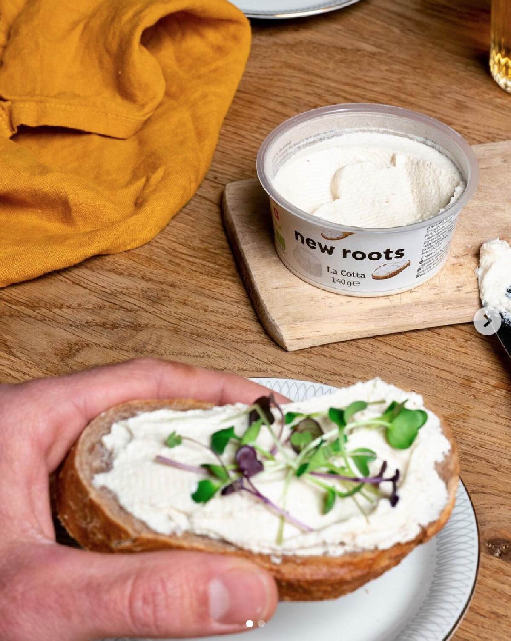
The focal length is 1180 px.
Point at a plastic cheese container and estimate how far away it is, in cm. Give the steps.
Pixel: (363, 244)
Opposite edges: (301, 115), (414, 286)
Size in pixels = √((414 − 301)² + (286 − 115)²) = 205 px
True size ≈ 8.9 cm
Depth = focal length × true size / size in pixels = 1180 × 8.9 / 205 = 51.2 cm
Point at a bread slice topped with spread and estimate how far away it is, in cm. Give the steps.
Pixel: (268, 485)
Opposite edges: (57, 485), (457, 481)
Size in pixels = √((457 − 57)² + (485 − 481)²) = 400 px
True size ≈ 12.5 cm
Depth = focal length × true size / size in pixels = 1180 × 12.5 / 400 = 36.9 cm
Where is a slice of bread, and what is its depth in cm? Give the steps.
Pixel: (134, 534)
Opposite edges: (57, 486), (403, 557)
Size in pixels = √((403 − 57)² + (557 − 486)²) = 353 px
True size ≈ 11.1 cm
Depth = focal length × true size / size in pixels = 1180 × 11.1 / 353 = 37.1 cm
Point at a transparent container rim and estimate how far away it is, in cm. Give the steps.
Pixel: (371, 110)
Opposite edges: (258, 154), (477, 166)
Size in pixels = √((477 − 258)² + (166 − 154)²) = 219 px
True size ≈ 9.8 cm
Depth = focal length × true size / size in pixels = 1180 × 9.8 / 219 = 52.8 cm
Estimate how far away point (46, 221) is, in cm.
56.0
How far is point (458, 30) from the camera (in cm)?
72.0
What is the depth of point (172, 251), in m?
0.562
